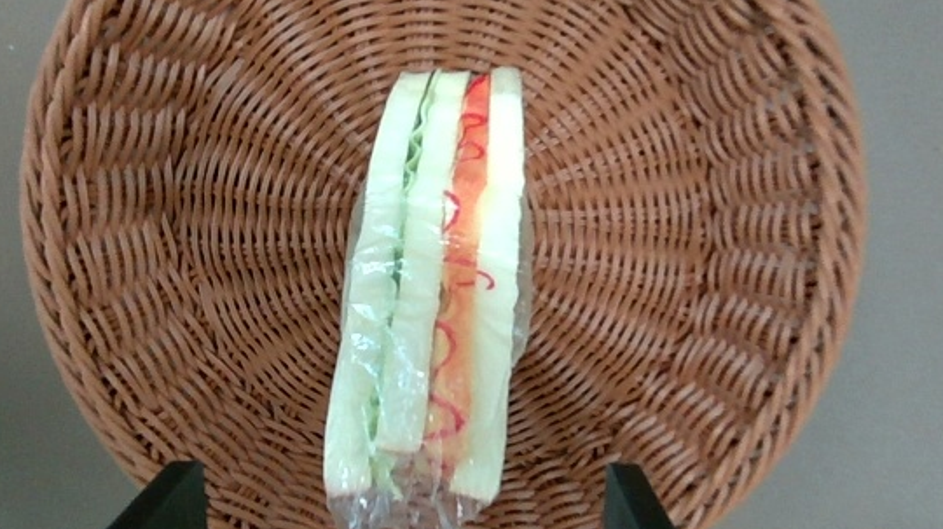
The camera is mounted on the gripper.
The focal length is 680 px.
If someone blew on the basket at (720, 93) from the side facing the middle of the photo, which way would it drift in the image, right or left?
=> right
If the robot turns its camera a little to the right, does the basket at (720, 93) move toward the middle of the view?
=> yes
